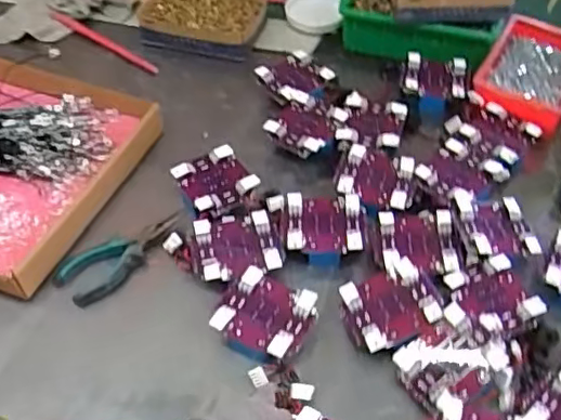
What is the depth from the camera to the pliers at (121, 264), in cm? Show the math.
Edge pixels: (54, 276), (181, 219)
True size across the line of sight: about 16.1 cm
Size in pixels = sqrt((181 - 54)^2 + (276 - 219)^2) = 139 px
Focal length: about 620 px
Distance from the camera = focal length * true size / size in pixels = 620 * 16.1 / 139 = 71.8 cm
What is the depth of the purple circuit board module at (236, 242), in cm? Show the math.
Edge pixels: (190, 254), (279, 241)
True size across the line of sight: about 10.4 cm
Size in pixels = sqrt((279 - 190)^2 + (254 - 241)^2) = 90 px
Distance from the camera = focal length * true size / size in pixels = 620 * 10.4 / 90 = 71.6 cm
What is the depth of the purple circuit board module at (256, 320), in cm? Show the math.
Edge pixels: (224, 294), (306, 336)
True size across the line of sight: about 9.8 cm
Size in pixels = sqrt((306 - 224)^2 + (336 - 294)^2) = 92 px
Distance from the camera = focal length * true size / size in pixels = 620 * 9.8 / 92 = 66.0 cm
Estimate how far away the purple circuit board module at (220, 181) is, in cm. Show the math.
Edge pixels: (195, 214), (256, 174)
True size across the line of sight: about 9.0 cm
Size in pixels = sqrt((256 - 195)^2 + (214 - 174)^2) = 73 px
Distance from the camera = focal length * true size / size in pixels = 620 * 9.0 / 73 = 76.4 cm
